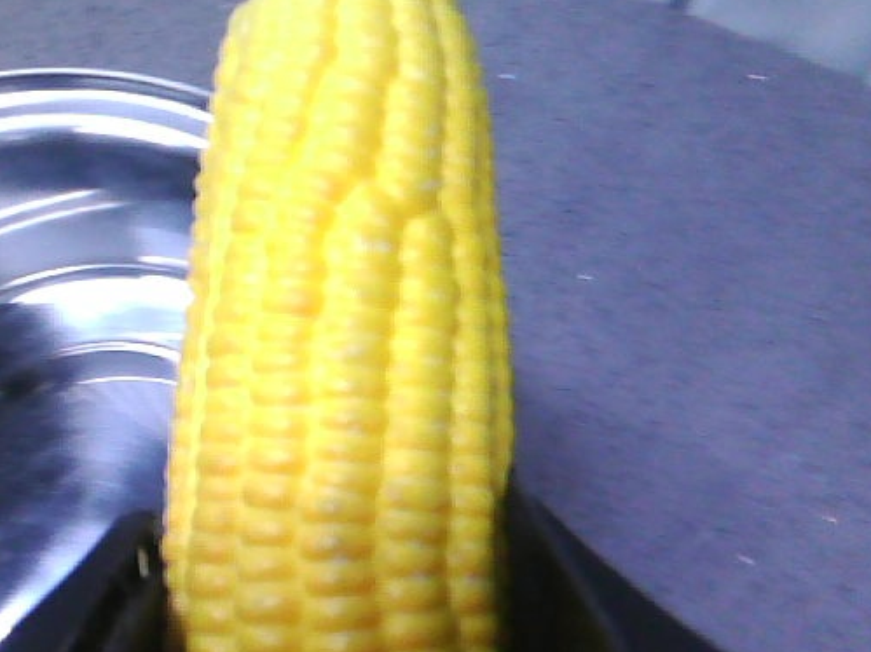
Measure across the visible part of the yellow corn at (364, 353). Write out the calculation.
Actual size ≈ 4.0 cm
Edge pixels: (184, 353), (507, 353)
Size in the image = 507 − 184 = 323 px
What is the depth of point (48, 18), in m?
0.490
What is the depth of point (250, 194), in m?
0.103
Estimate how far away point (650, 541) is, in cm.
33.6
